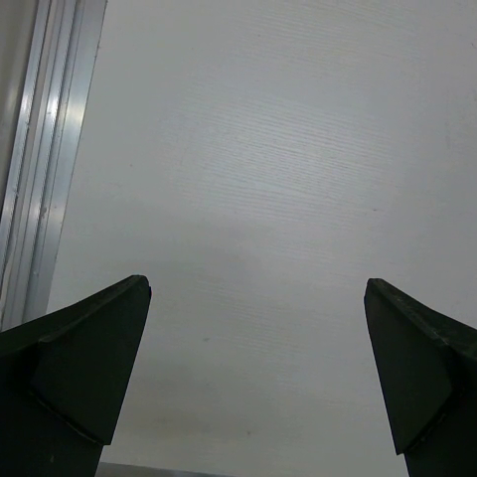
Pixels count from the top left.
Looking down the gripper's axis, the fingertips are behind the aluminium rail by 0.206 m.
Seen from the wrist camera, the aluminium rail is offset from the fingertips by 0.212 m to the left.
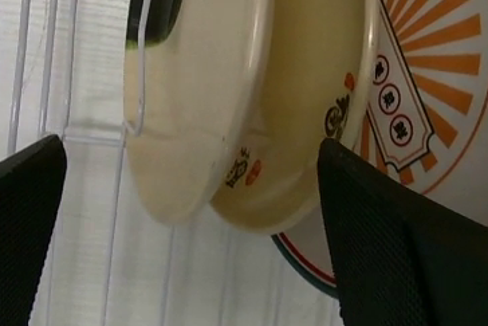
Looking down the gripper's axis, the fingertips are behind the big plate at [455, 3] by 0.046 m.
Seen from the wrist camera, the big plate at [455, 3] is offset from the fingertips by 0.083 m to the right.
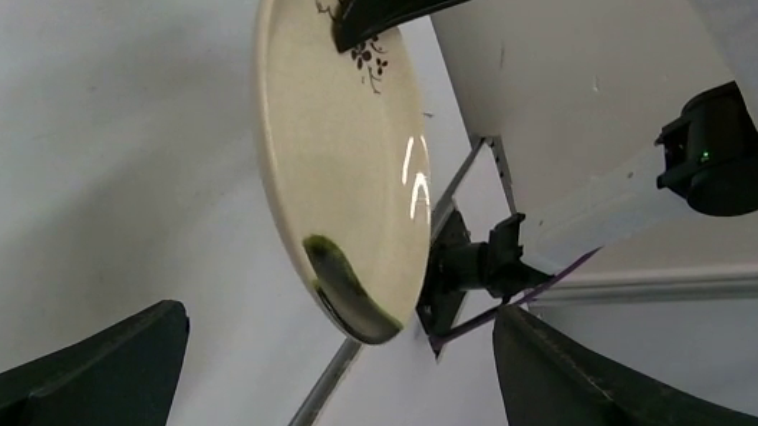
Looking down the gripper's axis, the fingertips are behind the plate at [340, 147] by 0.098 m.
